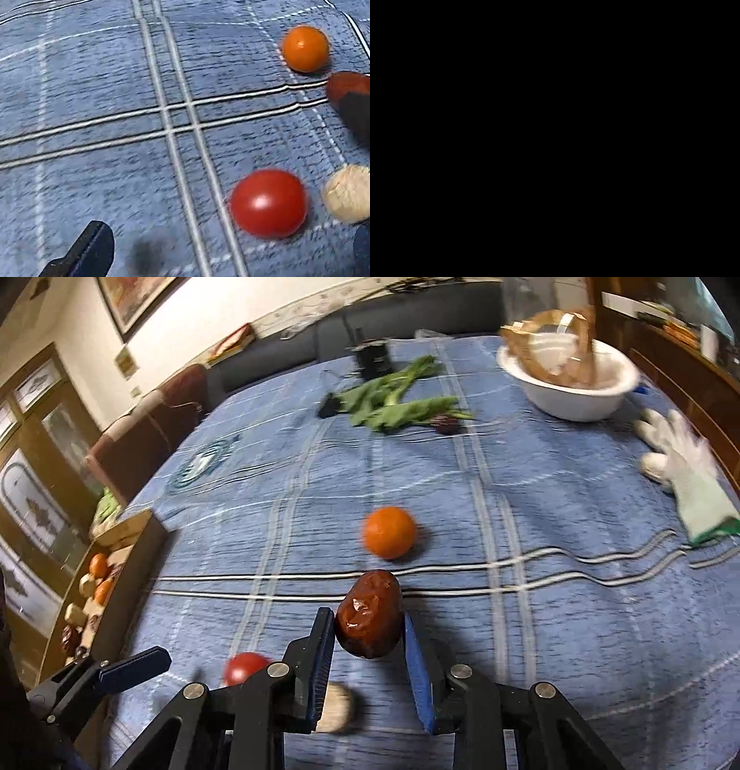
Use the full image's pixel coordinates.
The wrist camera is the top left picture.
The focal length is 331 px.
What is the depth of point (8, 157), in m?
0.148
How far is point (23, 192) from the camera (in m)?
0.138
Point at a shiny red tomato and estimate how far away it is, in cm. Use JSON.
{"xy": [268, 202], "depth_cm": 12.7}
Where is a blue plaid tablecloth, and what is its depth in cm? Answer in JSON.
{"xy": [75, 94], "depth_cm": 17.8}
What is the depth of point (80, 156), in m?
0.155
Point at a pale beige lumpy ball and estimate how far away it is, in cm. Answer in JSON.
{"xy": [354, 192], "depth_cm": 14.3}
